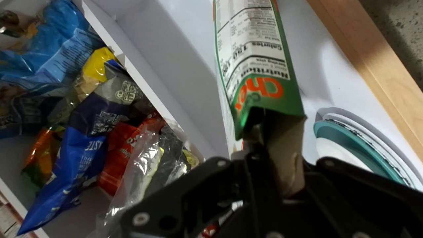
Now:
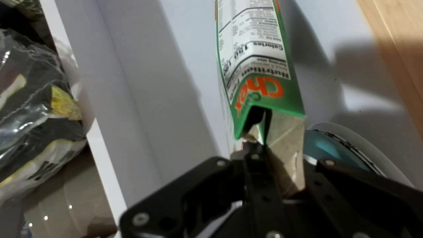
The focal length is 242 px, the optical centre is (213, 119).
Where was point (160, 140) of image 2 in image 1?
[219, 144]
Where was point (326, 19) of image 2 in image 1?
[326, 56]
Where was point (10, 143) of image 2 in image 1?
hidden
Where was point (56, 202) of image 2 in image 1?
hidden
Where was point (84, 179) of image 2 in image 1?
hidden
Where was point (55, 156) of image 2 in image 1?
hidden
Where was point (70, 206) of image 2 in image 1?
hidden
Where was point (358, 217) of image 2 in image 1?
on the gripper
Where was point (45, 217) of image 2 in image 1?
hidden
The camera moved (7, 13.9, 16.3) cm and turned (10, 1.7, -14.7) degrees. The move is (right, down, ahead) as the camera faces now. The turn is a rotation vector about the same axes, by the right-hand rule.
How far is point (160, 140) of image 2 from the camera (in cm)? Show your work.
In image 1: (219, 144)
Lens distortion: small
Without the rotation = (219, 144) rotated by (-10, -1.7, 14.7) degrees = (200, 187)
Parallax in y = 187 - 140 = 47 px
Pixels from centre = 187 - 119 = 68 px
Depth = (focal length · move down - pixels from centre · move ahead) / parallax = (242 · 13.9 - 68 · 16.3) / 47 = (3363.8 - 1108.4) / 47 = 2255.4 / 47 = 48.0 cm
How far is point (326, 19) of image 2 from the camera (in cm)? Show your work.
In image 1: (326, 56)
Lens distortion: small
Without the rotation = (326, 56) rotated by (-10, -1.7, 14.7) degrees = (322, 128)
Parallax in y = 128 - 19 = 109 px
Pixels from centre = 128 - 119 = 9 px
Depth = (focal length · move down - pixels from centre · move ahead) / parallax = (242 · 13.9 - 9 · 16.3) / 109 = (3363.8 - 146.7) / 109 = 3217.1 / 109 = 29.5 cm
